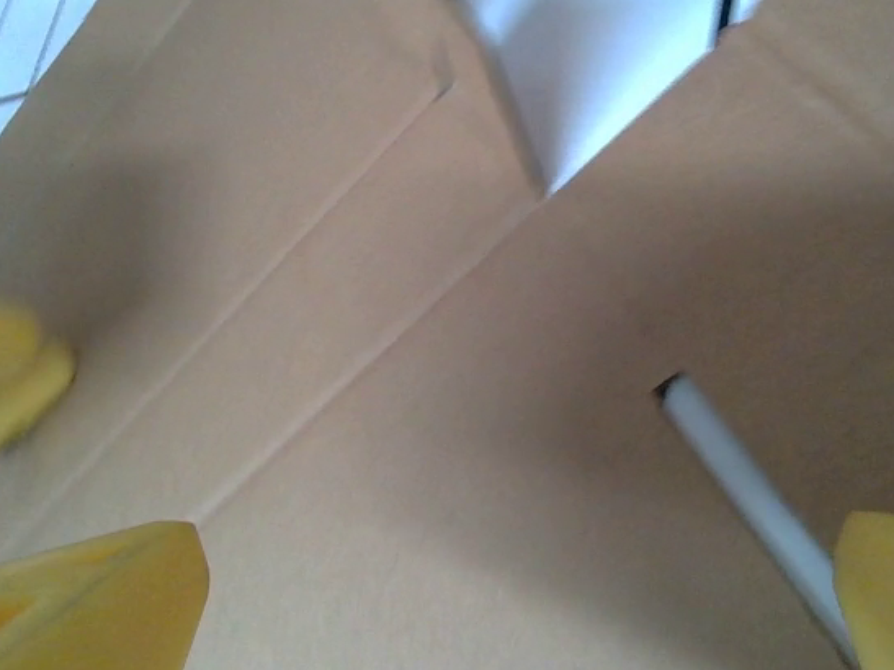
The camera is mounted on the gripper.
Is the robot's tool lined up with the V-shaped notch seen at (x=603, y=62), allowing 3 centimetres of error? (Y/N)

N.

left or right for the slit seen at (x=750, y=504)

Right.

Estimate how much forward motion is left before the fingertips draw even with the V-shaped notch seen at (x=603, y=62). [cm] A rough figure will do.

9 centimetres.

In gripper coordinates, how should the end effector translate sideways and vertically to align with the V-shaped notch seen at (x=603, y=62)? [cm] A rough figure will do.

2 centimetres right and 6 centimetres up.

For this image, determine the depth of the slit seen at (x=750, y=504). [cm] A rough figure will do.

11 centimetres.

